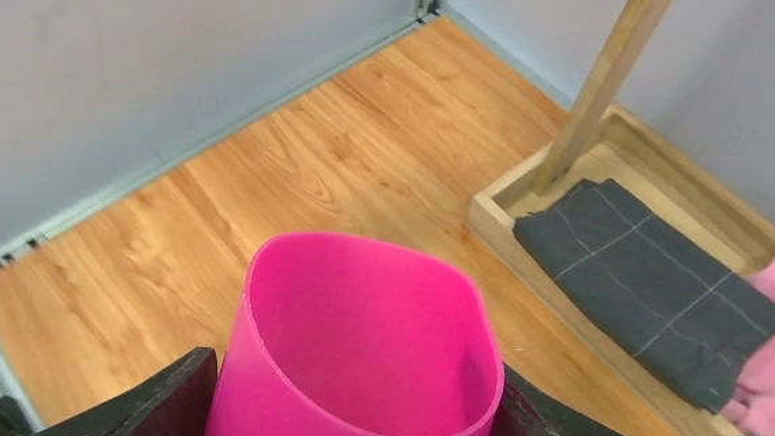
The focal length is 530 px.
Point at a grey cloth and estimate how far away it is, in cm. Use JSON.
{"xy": [684, 315], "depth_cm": 52.1}
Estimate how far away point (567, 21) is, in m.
0.659
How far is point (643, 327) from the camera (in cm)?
48.2
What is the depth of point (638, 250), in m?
0.561
